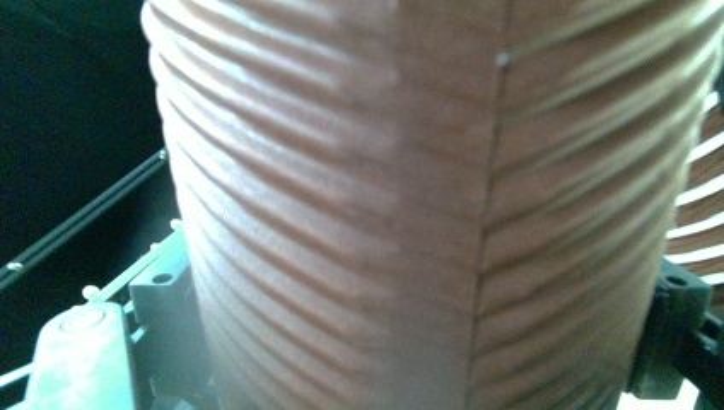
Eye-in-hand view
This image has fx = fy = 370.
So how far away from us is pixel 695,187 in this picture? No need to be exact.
0.13 m
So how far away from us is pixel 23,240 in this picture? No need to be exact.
0.83 m
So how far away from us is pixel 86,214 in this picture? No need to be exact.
0.94 m
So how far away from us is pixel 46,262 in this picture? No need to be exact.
0.85 m
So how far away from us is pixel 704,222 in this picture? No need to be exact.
0.14 m
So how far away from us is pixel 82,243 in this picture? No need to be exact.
0.92 m
